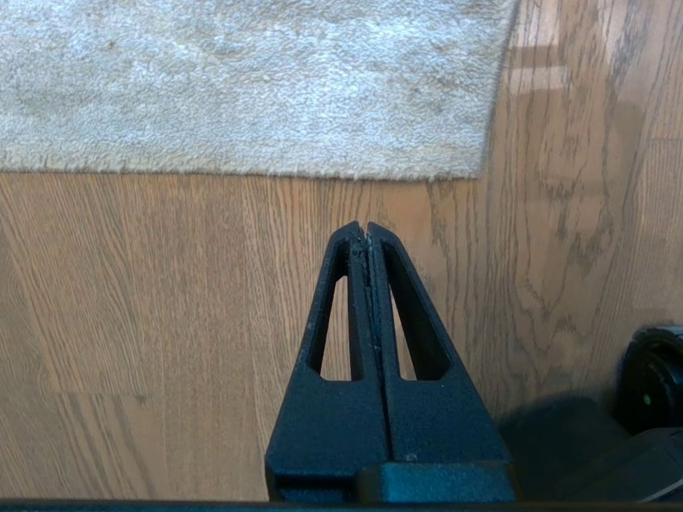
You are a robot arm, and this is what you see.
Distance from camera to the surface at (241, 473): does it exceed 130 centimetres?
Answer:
no
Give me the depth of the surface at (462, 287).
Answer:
Maybe 50.7 centimetres.
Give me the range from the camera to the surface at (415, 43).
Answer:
I'd say 39.4 centimetres.
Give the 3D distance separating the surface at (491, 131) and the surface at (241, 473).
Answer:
My estimate is 52.8 centimetres.
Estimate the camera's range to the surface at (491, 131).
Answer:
Its depth is about 44.1 centimetres.
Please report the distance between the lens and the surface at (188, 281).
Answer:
Around 50.2 centimetres.
